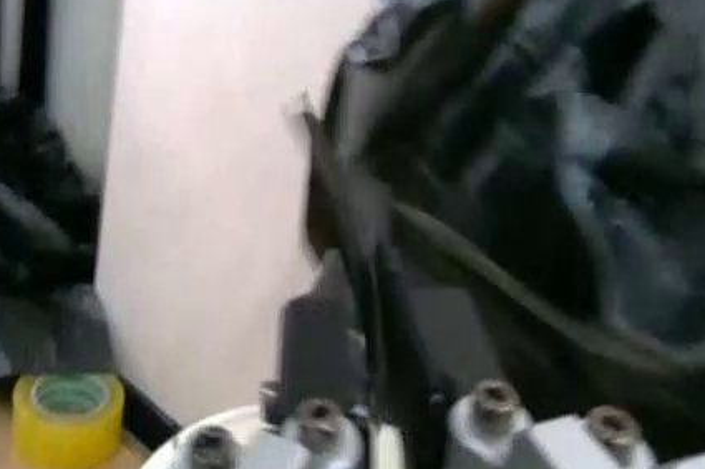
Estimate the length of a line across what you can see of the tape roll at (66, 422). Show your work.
True size: about 11.4 cm
Edge pixels: (14, 422), (121, 422)
Size in the image = 121 - 14 = 107 px
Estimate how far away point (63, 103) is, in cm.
109.6
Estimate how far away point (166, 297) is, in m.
0.72
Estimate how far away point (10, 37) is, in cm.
105.1
